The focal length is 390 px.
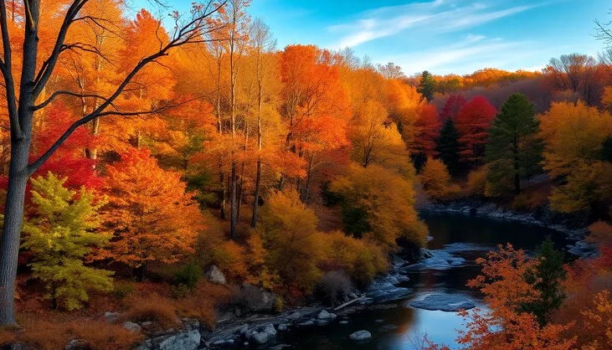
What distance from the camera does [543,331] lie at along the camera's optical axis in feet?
24.6

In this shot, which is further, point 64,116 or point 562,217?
point 562,217

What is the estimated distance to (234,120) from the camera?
22613 millimetres

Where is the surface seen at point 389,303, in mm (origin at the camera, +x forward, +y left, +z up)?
(20707, -4432, -6791)

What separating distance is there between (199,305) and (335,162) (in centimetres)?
1630

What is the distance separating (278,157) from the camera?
20.8m

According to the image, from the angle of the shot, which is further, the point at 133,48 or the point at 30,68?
the point at 133,48

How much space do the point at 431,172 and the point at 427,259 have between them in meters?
28.0

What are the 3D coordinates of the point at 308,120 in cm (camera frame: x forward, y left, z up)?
(2398, -16, 335)

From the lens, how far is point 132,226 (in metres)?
16.4

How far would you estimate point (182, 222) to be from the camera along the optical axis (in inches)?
655

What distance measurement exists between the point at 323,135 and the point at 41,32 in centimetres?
1479

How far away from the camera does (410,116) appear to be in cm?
6026

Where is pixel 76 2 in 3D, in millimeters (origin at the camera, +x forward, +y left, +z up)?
(7467, 4314, 3255)

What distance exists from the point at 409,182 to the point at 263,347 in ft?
71.4

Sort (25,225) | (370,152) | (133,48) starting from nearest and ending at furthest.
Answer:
1. (25,225)
2. (133,48)
3. (370,152)

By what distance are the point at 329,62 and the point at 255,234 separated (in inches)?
773

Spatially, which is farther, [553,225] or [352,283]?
[553,225]

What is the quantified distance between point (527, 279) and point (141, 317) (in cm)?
1328

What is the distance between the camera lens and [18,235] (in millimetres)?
8200

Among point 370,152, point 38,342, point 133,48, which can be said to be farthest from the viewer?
point 370,152

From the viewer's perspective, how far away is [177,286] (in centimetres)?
1713

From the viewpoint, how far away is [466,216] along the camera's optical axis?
50.7m
